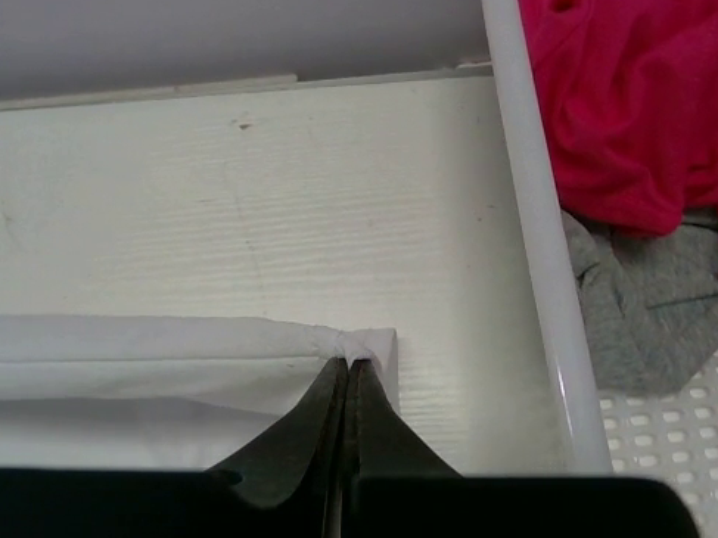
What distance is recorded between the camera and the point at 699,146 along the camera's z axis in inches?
9.43

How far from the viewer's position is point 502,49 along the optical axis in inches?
8.62

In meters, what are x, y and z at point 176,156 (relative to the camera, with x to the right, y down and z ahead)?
(-0.099, -0.060, 0.320)

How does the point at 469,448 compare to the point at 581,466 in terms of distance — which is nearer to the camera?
the point at 581,466

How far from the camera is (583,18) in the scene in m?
0.22

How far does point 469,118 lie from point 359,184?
0.07 meters

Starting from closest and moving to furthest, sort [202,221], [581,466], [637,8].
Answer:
[581,466]
[637,8]
[202,221]

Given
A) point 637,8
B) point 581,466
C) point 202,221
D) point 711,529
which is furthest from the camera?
point 202,221

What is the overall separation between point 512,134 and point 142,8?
199 mm

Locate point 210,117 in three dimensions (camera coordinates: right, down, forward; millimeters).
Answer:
(-82, -83, 328)

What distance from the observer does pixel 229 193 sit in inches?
12.29

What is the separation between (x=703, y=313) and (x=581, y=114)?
0.405 ft

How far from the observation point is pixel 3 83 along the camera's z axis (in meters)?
0.33

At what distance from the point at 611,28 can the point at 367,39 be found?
14.7 cm

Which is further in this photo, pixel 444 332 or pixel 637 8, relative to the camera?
pixel 444 332

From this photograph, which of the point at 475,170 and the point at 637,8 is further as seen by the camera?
the point at 475,170

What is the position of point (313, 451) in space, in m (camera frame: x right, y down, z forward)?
(-0.007, 0.027, 0.084)

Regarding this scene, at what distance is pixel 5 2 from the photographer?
11.13 inches

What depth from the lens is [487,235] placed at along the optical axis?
30.2 centimetres

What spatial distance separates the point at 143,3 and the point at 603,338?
272 millimetres

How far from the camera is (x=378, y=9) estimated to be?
30.9 centimetres

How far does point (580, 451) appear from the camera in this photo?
6.54 inches

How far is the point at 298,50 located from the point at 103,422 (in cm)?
22.1
